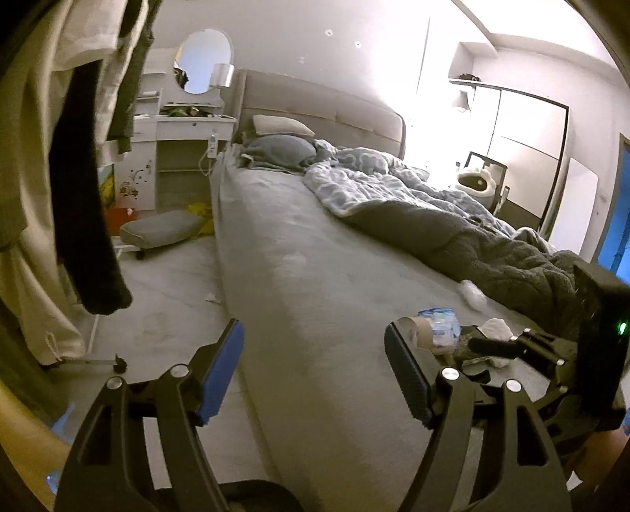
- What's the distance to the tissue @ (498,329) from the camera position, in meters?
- 0.252 m
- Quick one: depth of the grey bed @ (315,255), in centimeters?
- 42.3 cm
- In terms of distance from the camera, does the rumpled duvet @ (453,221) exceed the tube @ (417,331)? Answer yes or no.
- yes
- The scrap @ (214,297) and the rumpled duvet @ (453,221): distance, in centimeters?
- 82.8 cm
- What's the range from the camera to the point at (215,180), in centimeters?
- 120.5 cm
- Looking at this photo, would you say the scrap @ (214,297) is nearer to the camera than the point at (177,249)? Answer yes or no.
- yes
